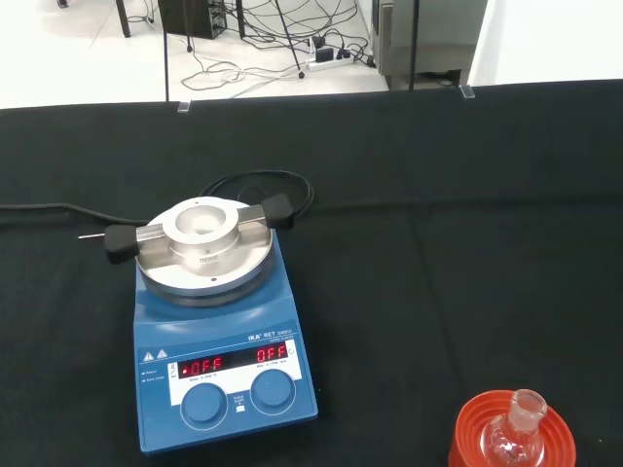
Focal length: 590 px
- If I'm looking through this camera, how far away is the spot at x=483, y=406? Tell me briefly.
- The depth is 52 cm.
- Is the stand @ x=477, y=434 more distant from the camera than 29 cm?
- Yes.
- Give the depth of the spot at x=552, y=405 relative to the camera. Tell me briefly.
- The depth is 57 cm.
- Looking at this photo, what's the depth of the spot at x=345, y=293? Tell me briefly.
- It's 69 cm away.
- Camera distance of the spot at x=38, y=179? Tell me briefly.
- The spot at x=38, y=179 sits about 88 cm away.
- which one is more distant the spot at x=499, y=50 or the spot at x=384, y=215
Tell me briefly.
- The spot at x=499, y=50 is further away.
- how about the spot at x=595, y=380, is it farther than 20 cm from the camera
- Yes.
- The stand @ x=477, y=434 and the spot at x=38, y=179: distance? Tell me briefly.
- Somewhere around 70 cm.
